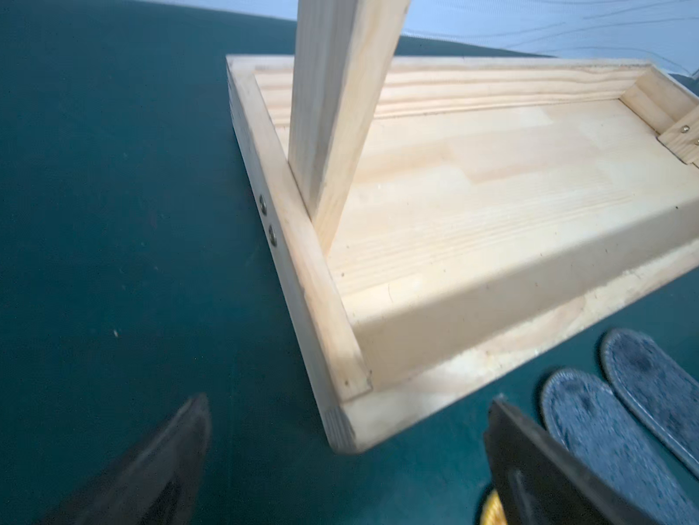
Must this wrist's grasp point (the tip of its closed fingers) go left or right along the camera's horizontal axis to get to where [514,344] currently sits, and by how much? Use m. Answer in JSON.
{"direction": "right", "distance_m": 0.077}

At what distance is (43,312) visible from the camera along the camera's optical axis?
5.78 inches

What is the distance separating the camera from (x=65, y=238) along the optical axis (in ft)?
0.544

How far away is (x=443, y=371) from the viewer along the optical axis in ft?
0.408

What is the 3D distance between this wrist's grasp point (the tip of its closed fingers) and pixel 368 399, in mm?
17

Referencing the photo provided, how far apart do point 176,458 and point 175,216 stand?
0.148m

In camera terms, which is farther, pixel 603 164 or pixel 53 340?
pixel 603 164

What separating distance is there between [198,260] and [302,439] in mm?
111

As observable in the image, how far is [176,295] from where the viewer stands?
164 millimetres

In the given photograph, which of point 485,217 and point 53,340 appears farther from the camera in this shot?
point 485,217

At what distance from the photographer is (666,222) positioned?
0.299m

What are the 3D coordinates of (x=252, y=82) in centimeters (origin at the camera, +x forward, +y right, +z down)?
(17.9, -6.0, -10.5)

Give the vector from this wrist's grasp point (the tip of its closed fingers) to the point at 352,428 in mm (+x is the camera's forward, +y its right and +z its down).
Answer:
(10, 1, 8)

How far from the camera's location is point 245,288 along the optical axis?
0.175m

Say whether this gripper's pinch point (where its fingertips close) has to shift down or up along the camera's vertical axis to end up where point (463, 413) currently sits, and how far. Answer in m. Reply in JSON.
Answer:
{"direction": "down", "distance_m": 0.032}

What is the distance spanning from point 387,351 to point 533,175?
234 millimetres

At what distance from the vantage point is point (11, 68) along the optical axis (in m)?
0.216

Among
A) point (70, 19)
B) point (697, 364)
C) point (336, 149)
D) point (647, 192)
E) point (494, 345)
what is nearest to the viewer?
point (336, 149)

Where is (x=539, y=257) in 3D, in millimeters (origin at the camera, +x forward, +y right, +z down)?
(235, 151, -4)

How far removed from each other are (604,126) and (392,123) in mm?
301

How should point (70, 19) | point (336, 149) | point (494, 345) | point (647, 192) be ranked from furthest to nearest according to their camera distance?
point (647, 192) → point (70, 19) → point (494, 345) → point (336, 149)

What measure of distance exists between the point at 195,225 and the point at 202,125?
0.092 meters

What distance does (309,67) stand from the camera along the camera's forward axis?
0.106 metres

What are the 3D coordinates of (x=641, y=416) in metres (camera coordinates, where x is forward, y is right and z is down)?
(0.192, 0.186, 0.092)

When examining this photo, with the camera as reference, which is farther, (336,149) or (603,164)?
(603,164)

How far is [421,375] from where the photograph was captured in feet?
0.398

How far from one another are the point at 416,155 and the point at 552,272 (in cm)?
14.2
